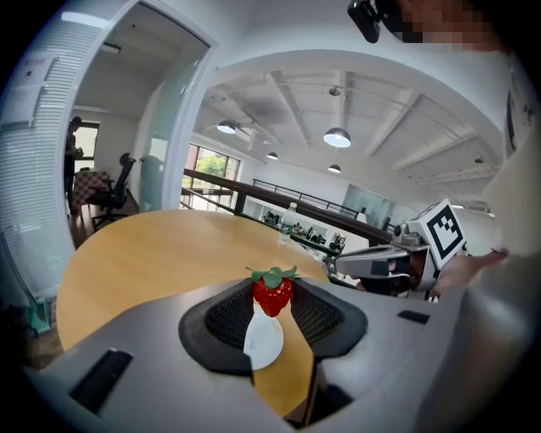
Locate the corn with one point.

No corn in view.

How far off is the strawberry @ 273,293 from the point at 317,235 (m)? Number only.

5.6

